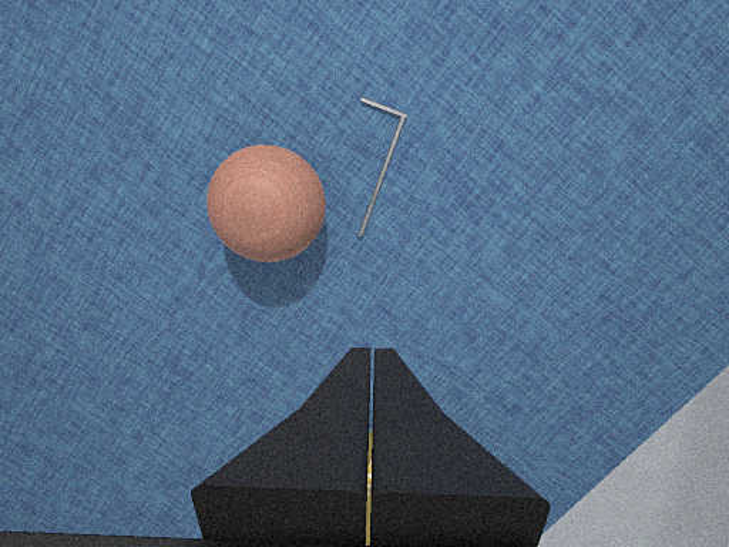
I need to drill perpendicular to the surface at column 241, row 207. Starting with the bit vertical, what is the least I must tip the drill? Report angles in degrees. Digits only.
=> 10
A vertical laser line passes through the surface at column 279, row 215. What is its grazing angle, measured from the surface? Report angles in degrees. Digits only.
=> 66
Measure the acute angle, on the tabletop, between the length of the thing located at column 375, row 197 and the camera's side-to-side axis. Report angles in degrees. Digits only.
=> 70
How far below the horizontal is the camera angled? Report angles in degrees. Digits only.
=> 75
